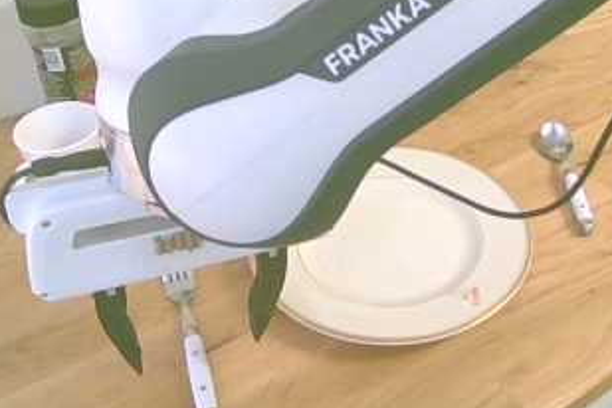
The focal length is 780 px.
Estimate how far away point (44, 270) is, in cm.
46.4
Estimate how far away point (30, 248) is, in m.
0.452
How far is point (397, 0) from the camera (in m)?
0.259
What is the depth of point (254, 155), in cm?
29.0
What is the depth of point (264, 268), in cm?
53.9
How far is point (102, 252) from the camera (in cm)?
47.2
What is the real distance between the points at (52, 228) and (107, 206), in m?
0.033
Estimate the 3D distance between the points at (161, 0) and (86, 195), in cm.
14.0
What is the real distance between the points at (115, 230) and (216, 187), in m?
0.199
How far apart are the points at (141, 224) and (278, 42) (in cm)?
23.8
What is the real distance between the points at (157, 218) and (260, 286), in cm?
10.5
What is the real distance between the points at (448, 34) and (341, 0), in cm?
3.8
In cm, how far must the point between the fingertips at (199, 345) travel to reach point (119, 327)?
7.3
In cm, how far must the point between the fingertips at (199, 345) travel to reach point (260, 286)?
7.4
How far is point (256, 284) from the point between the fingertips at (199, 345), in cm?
7.5
